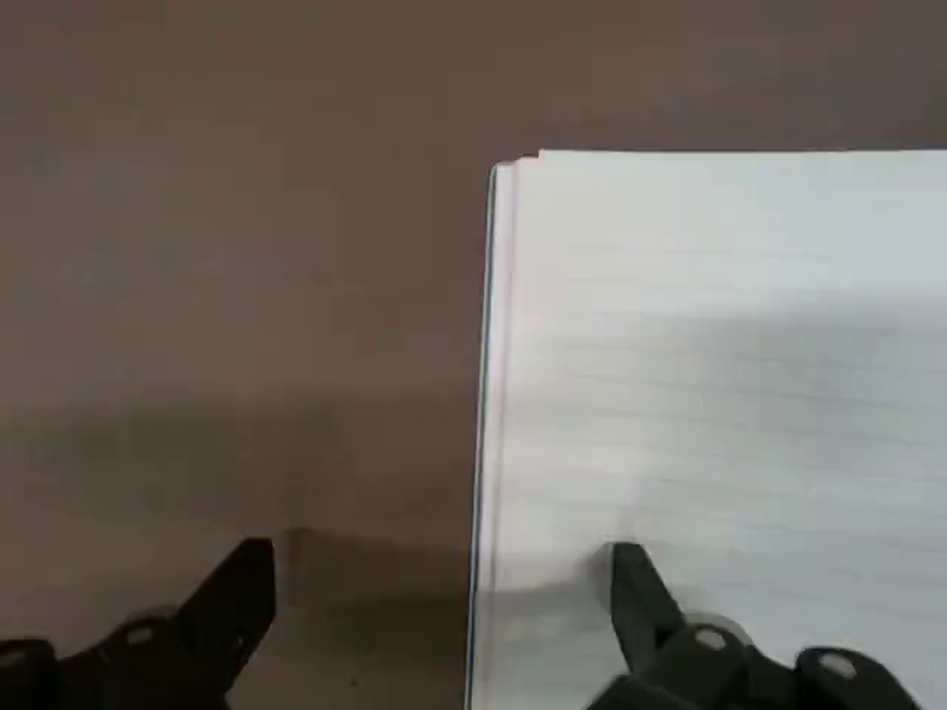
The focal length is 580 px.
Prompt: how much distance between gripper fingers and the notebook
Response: 0.090 metres

